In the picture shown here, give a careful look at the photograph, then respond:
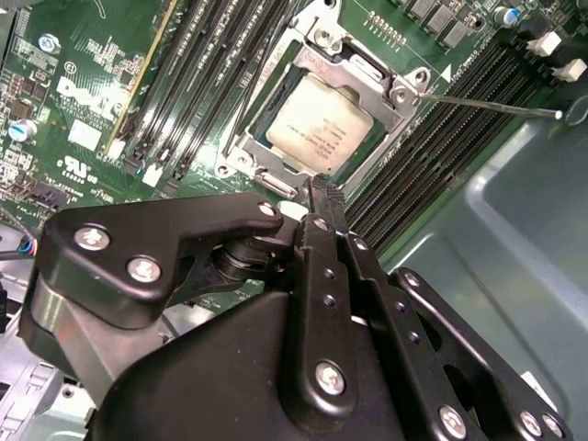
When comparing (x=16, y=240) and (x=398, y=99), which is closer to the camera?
(x=398, y=99)

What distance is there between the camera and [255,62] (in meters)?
0.167

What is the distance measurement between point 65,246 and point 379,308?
73 mm

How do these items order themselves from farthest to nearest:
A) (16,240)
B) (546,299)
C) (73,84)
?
(16,240), (73,84), (546,299)

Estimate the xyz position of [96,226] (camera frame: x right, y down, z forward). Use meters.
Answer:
(-0.040, 0.002, 0.074)

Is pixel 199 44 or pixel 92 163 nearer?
pixel 199 44

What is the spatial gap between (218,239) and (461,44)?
0.149 meters

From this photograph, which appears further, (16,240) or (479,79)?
(16,240)

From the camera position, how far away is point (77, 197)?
0.197 metres

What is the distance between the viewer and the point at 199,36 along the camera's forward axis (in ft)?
0.518

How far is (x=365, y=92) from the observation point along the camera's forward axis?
6.63 inches

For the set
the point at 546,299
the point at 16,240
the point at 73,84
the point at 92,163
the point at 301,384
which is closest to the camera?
the point at 301,384

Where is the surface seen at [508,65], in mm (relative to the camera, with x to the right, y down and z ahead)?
(103, -72, 171)

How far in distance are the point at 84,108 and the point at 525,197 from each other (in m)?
0.217

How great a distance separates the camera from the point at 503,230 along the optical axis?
176 mm

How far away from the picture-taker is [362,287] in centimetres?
10.7

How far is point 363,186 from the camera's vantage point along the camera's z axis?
20.3 centimetres

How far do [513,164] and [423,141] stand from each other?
50 millimetres

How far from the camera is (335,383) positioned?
65mm

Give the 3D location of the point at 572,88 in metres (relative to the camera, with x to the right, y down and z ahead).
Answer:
(0.137, -0.063, 0.176)

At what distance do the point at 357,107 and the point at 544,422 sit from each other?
5.40 inches

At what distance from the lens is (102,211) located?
0.079m

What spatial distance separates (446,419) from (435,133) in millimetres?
155
